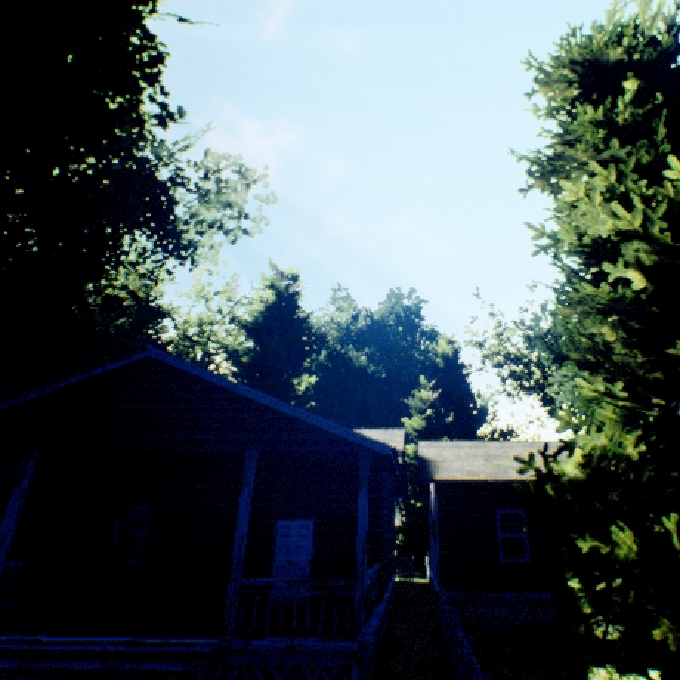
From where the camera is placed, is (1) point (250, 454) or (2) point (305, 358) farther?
(2) point (305, 358)

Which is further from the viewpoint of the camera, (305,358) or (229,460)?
(305,358)

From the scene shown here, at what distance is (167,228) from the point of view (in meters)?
29.8

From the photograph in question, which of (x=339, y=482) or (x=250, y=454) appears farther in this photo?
(x=339, y=482)

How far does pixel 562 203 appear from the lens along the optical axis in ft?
29.6

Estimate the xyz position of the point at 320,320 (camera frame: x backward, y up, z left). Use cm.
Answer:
(-6945, 306, 274)

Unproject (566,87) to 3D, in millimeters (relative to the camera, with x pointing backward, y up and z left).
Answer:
(-9178, 5390, -4842)

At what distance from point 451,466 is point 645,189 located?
1299cm

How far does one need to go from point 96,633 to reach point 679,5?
56.9 feet

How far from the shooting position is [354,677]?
927 cm

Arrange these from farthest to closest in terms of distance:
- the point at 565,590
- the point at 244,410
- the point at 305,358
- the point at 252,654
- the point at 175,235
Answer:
the point at 305,358, the point at 175,235, the point at 244,410, the point at 252,654, the point at 565,590

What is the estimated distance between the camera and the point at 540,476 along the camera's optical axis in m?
7.12

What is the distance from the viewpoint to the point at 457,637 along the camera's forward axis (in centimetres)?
1000

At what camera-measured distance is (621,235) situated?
6.93 m

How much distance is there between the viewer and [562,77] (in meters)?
9.95

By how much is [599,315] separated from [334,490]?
1012 cm

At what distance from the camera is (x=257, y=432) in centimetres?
1112

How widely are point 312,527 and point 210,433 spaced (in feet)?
18.2

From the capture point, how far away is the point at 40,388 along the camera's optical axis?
1161 cm

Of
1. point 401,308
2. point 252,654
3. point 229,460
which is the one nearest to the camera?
point 252,654

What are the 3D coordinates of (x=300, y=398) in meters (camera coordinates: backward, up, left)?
(-39.93, -4.63, 3.06)

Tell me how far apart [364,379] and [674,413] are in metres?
54.1

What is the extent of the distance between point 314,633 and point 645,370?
28.1 feet
